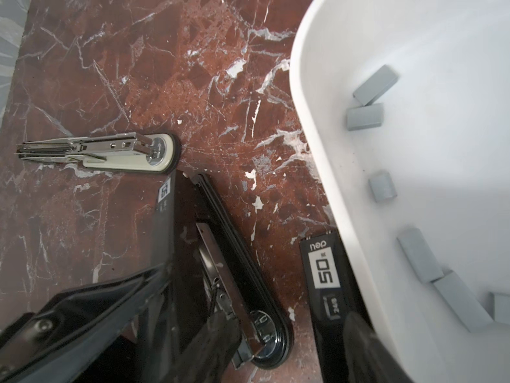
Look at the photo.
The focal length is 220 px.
As seen in the photo, from the gripper the black stapler seen at (239,249) is off to the left.
In image terms, the vertical direction the black stapler seen at (239,249) must move to reach the white tray seen at (319,141) is up.
The side of the image the black stapler seen at (239,249) must move toward to reach the white tray seen at (319,141) is the right.
